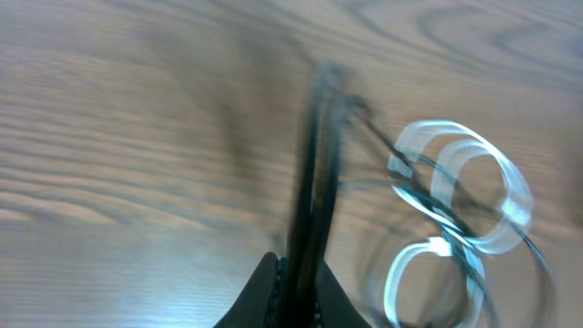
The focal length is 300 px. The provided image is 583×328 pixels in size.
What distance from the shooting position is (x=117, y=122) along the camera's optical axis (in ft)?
0.831

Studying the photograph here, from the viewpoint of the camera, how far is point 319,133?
11.54 inches

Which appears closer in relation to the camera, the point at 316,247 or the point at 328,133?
the point at 316,247

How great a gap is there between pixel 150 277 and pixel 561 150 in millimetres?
474

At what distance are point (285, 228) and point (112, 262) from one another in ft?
0.468

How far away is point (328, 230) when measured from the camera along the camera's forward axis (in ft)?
0.908

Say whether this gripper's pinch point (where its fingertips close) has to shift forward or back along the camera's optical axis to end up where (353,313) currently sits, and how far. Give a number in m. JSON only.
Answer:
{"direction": "back", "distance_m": 0.036}

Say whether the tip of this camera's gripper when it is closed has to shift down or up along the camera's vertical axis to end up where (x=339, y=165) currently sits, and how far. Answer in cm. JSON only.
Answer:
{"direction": "up", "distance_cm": 3.3}

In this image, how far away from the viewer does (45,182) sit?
0.233 metres

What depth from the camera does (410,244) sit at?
0.959 feet

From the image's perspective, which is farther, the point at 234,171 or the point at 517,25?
the point at 517,25

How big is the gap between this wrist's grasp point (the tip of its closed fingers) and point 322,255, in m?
0.185

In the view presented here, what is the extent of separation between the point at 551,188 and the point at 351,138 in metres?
0.256

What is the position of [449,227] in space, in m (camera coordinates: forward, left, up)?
(0.306, -0.162, -0.065)

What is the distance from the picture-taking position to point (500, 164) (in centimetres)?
33.6

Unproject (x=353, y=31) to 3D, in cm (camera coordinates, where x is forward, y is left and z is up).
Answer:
(32.5, -6.6, 14.7)

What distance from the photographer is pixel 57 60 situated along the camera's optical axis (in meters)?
0.252

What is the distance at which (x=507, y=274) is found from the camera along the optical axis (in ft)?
1.020

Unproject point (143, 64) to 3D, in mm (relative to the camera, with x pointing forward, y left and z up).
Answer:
(267, 137, 91)

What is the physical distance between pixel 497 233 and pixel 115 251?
0.373 meters

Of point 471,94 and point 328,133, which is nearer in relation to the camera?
point 328,133

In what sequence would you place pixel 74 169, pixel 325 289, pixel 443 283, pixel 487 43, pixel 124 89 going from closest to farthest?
1. pixel 325 289
2. pixel 74 169
3. pixel 124 89
4. pixel 443 283
5. pixel 487 43

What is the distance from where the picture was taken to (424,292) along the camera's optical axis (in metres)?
0.287

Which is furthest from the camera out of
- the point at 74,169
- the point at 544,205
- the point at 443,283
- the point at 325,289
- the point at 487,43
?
the point at 487,43

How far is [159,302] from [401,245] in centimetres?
22.2

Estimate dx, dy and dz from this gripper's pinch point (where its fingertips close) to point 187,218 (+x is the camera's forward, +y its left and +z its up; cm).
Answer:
(15.6, 9.0, -1.2)

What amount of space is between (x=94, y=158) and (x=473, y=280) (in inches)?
14.78
